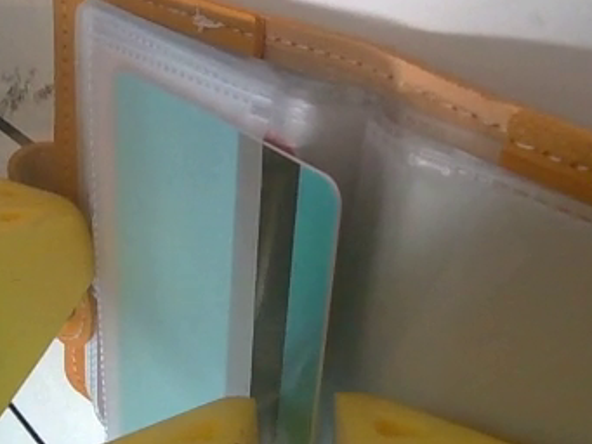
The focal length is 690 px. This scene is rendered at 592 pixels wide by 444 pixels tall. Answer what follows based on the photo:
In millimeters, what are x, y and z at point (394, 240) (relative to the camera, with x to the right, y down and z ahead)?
(13, 2, 88)

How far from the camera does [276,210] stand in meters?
0.09

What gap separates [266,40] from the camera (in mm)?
100

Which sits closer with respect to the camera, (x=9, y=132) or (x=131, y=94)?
(x=131, y=94)

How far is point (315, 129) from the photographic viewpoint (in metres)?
0.09

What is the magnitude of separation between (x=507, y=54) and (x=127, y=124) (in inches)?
2.59

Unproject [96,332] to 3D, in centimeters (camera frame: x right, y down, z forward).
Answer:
(-4.4, 2.4, 15.0)

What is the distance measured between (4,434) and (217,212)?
179 mm

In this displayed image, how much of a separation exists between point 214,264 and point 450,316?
38 millimetres

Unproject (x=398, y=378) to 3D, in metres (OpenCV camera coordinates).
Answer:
(0.014, 0.021, 0.093)

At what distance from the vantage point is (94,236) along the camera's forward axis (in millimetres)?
136

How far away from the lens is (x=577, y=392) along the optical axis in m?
0.08

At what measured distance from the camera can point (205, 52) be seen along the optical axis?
3.99 inches

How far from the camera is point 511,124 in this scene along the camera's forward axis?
7.7 centimetres

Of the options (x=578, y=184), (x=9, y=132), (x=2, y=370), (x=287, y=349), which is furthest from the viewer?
(x=9, y=132)

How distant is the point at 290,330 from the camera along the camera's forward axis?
0.10 metres

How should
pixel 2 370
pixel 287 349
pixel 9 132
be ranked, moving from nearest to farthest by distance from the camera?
pixel 287 349 → pixel 2 370 → pixel 9 132

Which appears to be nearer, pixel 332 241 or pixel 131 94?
pixel 332 241

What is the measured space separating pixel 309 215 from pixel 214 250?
0.02 m

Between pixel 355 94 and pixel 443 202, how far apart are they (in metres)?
0.02

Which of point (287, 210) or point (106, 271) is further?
point (106, 271)

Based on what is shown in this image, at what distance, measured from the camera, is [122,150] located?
0.12m

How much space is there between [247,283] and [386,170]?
2.8 centimetres
